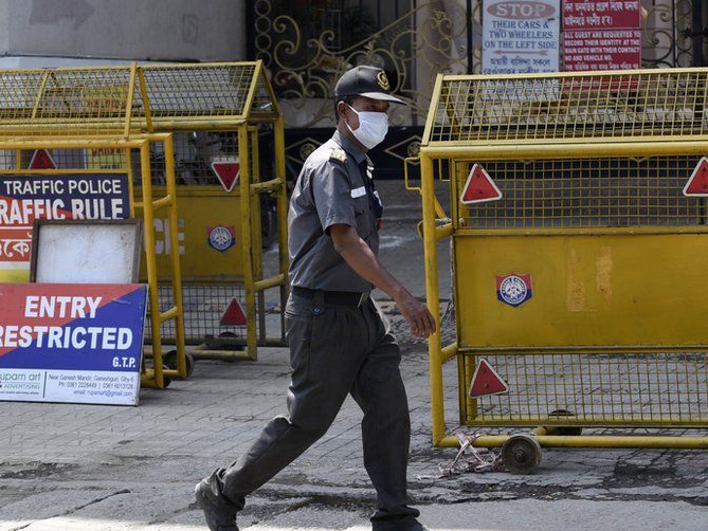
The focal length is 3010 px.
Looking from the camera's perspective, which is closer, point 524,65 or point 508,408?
point 508,408

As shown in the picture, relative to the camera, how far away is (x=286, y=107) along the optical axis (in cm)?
3098

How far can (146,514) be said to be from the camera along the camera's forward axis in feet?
42.5

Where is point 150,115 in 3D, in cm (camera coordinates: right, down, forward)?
(-133, -98, 1974)

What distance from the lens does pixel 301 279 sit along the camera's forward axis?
37.8 feet

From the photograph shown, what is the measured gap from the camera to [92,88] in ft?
65.7

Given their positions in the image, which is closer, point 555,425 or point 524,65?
point 555,425

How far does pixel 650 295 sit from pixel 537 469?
3.16 ft

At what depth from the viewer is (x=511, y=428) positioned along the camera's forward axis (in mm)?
15120

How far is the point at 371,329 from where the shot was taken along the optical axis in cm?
1150

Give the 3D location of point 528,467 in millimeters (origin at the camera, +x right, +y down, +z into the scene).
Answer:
(798, 922, 13776)

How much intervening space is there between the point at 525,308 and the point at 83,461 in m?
2.61

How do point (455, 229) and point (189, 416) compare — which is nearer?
point (455, 229)

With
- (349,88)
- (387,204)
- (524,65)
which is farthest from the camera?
(387,204)

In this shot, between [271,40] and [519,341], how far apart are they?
1687 cm

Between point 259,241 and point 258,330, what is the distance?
1.27 meters

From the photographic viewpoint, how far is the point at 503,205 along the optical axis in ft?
47.8

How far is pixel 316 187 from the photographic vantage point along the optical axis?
37.2ft

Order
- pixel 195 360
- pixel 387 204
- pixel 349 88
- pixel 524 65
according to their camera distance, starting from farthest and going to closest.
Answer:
pixel 387 204
pixel 524 65
pixel 195 360
pixel 349 88

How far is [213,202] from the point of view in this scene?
2097 centimetres

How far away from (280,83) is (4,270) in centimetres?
1097

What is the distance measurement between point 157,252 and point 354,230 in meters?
9.37

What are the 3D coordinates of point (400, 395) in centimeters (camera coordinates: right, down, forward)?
(18, 50, 1154)
